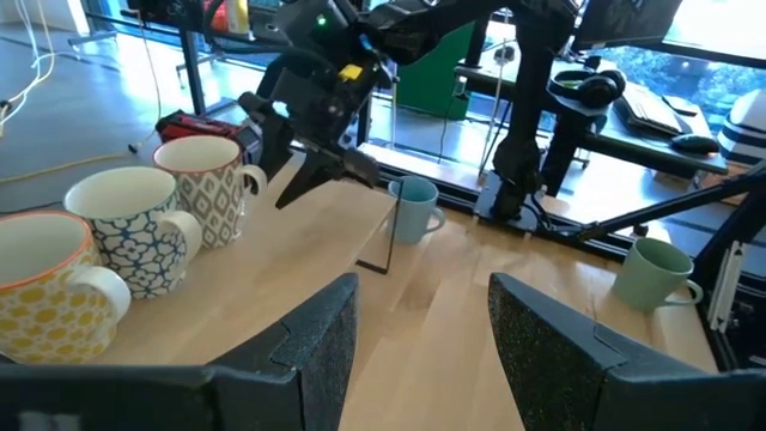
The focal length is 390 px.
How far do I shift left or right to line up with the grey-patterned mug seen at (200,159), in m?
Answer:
0.203 m left
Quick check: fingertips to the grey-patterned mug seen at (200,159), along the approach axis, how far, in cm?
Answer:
29.6 cm
